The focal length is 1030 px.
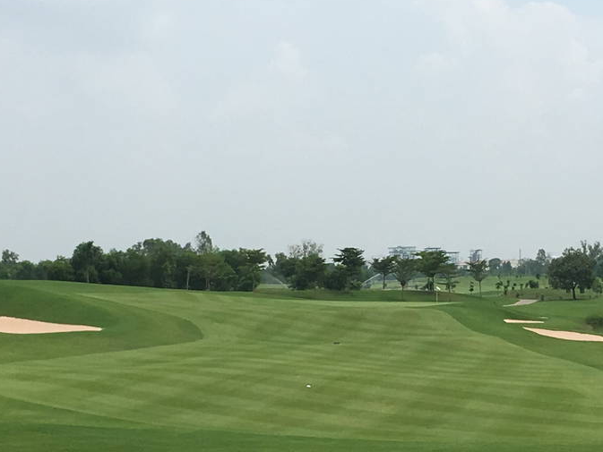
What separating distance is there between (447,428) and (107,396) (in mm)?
16397

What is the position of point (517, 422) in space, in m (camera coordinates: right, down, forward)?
(9.62, 8.79, 45.01)

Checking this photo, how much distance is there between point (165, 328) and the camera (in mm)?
78475

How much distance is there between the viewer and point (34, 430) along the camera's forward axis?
41771mm

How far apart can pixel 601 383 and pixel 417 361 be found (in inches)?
516

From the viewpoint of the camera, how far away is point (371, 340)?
76.9 m

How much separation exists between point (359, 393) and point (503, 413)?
309 inches

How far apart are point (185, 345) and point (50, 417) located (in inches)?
1029

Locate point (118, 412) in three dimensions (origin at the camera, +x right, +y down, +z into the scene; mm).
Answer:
(-8115, 8328, 45787)

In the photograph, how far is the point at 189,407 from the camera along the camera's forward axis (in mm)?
47264

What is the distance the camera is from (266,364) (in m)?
60.6

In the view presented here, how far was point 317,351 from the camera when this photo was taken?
69.5m

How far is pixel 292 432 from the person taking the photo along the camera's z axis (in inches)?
1683

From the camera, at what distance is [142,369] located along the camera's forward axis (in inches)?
2263

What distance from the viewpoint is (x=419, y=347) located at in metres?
73.3

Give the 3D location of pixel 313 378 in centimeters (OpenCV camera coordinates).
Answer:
(64, 836, 5590)
